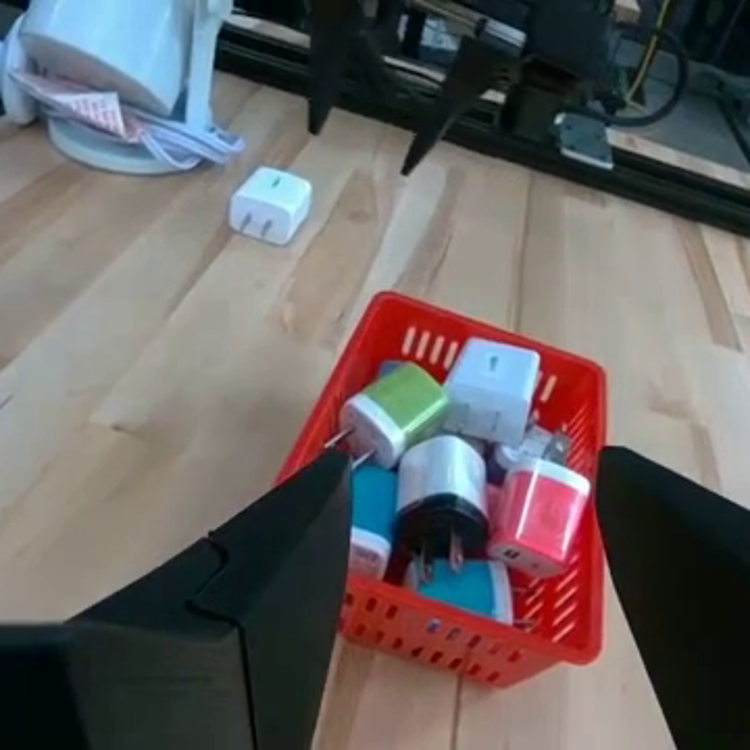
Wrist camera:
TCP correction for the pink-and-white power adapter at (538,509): 29mm right, then 77mm down
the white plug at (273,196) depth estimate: 418mm
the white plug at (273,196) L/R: Left
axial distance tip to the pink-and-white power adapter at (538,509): 114mm
